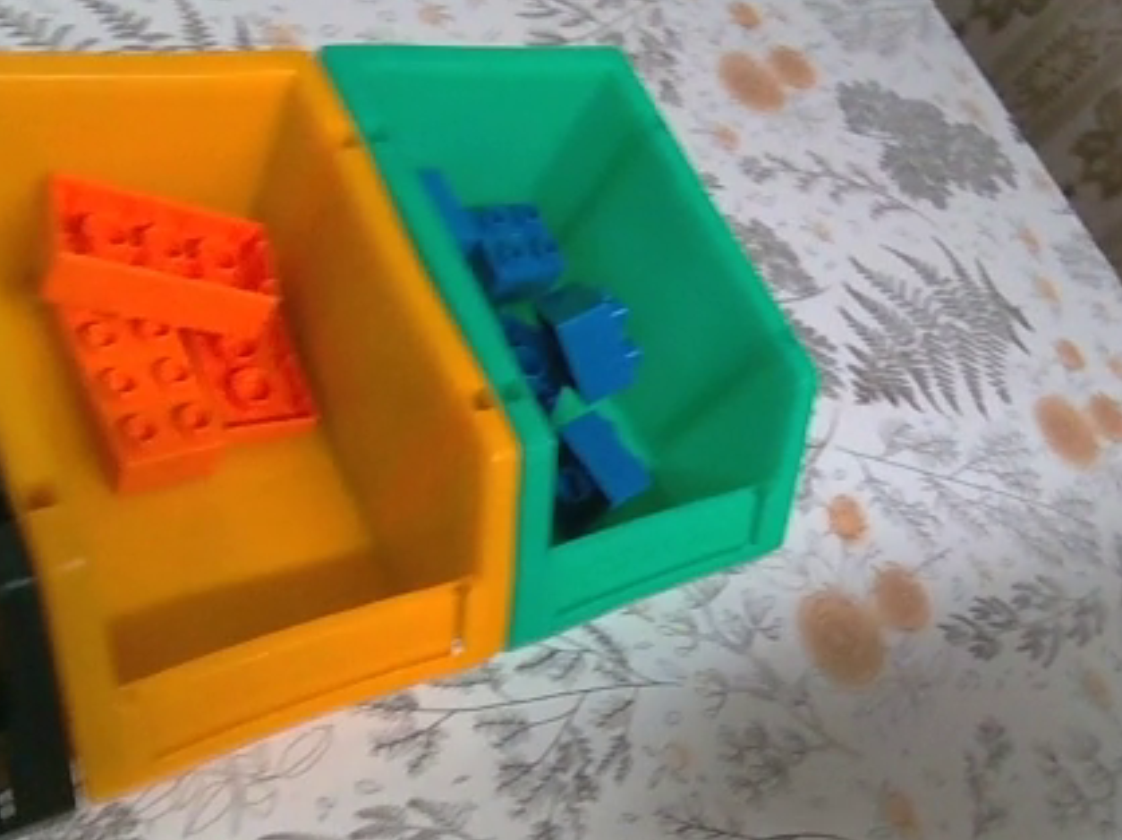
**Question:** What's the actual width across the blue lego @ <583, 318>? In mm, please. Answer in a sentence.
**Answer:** For the blue lego @ <583, 318>, the width is 22 mm.

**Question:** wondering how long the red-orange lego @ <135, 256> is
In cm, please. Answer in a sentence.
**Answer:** At full length, the red-orange lego @ <135, 256> measures close to 6.3 cm.

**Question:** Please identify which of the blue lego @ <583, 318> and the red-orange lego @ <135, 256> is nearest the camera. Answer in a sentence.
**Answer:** Of the blue lego @ <583, 318> and the red-orange lego @ <135, 256>, the one in front from the camera's view is the red-orange lego.

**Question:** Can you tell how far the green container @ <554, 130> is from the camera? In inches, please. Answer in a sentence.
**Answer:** In camera coordinates, the green container @ <554, 130> has a depth of 14.8 in.

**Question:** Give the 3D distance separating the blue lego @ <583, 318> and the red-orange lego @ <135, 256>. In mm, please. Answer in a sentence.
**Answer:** Going straight from the blue lego @ <583, 318> to the red-orange lego @ <135, 256> covers 140 mm.

